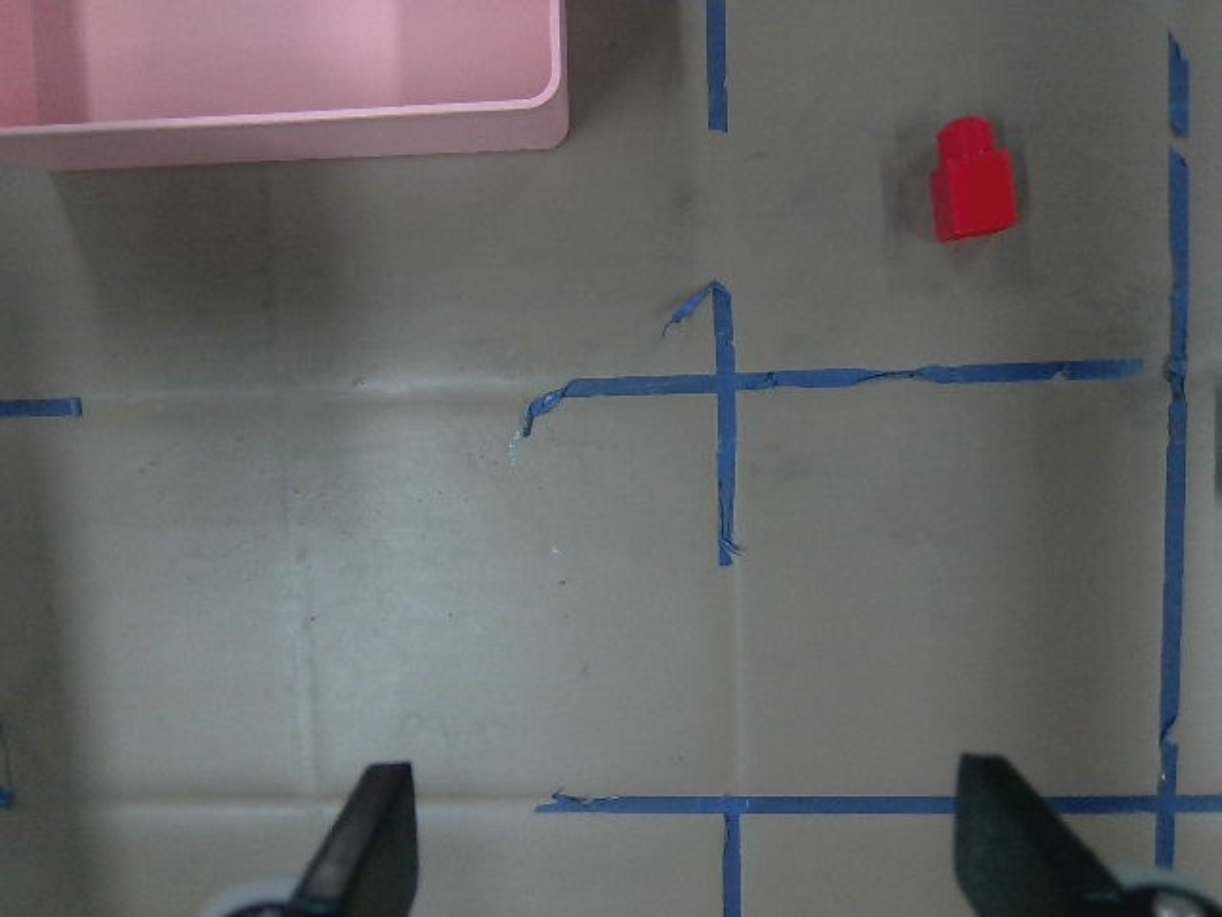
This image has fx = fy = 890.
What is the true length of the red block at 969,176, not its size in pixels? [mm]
60 mm

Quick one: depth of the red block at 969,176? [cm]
43.9 cm

